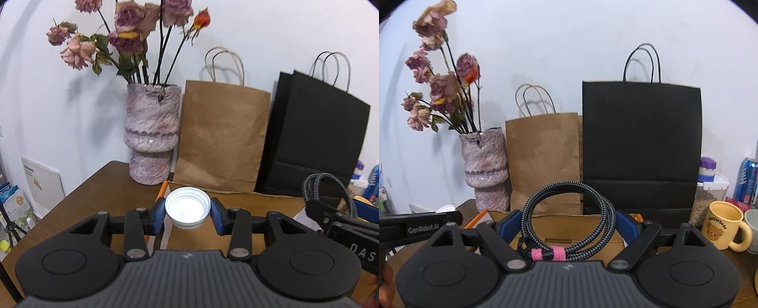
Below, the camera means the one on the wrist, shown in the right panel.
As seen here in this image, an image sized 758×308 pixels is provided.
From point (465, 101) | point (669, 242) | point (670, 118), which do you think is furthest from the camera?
point (465, 101)

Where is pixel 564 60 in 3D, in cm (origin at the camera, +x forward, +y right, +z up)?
(39.9, -1.3, 29.2)

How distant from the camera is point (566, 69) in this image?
16.02 inches

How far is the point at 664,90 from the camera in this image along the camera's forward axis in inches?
10.97

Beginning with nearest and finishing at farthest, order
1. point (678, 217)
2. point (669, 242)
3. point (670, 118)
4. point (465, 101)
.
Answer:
point (669, 242) → point (670, 118) → point (678, 217) → point (465, 101)

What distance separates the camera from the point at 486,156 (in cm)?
41.2

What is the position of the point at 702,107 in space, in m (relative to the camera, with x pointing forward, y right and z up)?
(0.351, 0.361, 0.173)

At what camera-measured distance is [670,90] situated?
0.900 feet

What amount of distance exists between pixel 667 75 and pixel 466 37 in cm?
67.9

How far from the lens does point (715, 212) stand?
28.8cm

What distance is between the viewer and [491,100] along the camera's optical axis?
1.562 ft

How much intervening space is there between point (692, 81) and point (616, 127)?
0.282 meters

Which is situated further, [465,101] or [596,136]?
[465,101]

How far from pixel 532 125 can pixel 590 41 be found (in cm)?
27.4

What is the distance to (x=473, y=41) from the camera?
0.423m

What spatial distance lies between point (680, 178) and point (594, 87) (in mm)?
253

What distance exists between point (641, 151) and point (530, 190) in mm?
293

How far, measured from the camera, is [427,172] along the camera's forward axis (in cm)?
65.6

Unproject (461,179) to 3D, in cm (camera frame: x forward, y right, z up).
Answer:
(60.2, -42.5, -3.2)

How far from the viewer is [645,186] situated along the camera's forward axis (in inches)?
13.30

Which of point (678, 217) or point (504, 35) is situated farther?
point (504, 35)

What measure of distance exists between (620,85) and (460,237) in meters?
0.340

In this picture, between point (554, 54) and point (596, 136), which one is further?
point (554, 54)
